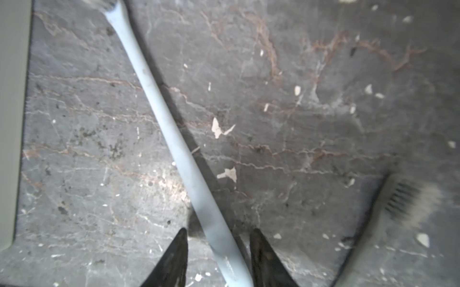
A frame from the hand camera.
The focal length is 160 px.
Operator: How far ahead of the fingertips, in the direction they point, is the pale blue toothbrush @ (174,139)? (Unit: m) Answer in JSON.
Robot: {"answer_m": 0.012}
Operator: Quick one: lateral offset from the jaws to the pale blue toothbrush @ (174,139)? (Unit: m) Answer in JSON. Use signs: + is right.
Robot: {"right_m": -0.025}
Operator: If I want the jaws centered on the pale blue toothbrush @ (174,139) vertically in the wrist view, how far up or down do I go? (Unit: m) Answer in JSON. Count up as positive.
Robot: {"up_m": 0.053}
